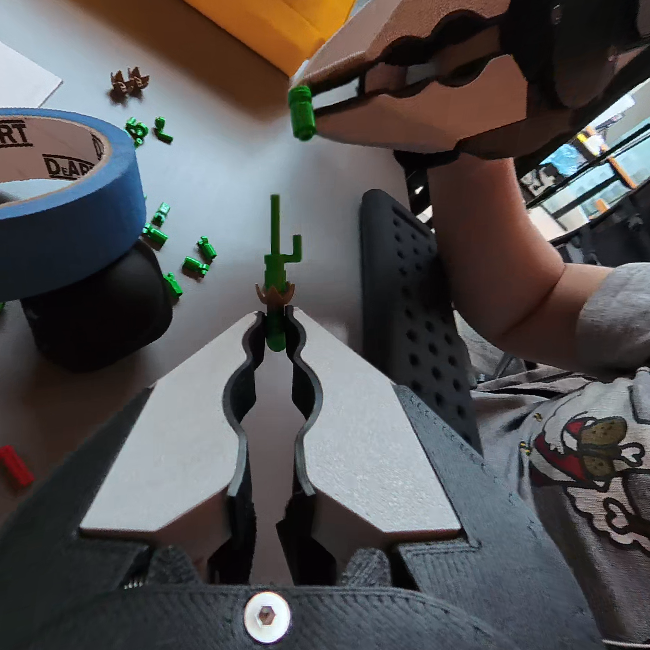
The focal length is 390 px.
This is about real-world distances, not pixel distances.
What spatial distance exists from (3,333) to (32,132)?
3.32 inches

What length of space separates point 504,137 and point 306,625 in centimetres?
18.9

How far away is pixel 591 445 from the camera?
0.29 m

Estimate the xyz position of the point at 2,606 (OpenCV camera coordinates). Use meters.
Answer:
(-0.046, 0.040, 0.047)

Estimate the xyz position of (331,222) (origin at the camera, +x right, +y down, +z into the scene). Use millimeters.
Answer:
(1, -86, 338)

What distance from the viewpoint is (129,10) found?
0.29 meters

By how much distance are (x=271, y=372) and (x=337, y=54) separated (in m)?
0.15

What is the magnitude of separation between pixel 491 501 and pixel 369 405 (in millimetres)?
30

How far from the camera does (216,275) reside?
223 millimetres

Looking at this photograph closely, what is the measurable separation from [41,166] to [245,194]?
0.14m

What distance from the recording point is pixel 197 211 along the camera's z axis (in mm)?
238

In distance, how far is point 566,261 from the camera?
1.78m

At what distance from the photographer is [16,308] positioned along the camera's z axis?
0.468ft

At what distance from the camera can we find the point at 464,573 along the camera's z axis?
5.9 centimetres

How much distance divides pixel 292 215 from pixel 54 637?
0.955ft

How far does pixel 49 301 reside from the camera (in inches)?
4.75

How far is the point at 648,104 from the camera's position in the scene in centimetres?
512.5

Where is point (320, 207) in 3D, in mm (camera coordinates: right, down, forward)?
(-9, -100, 338)
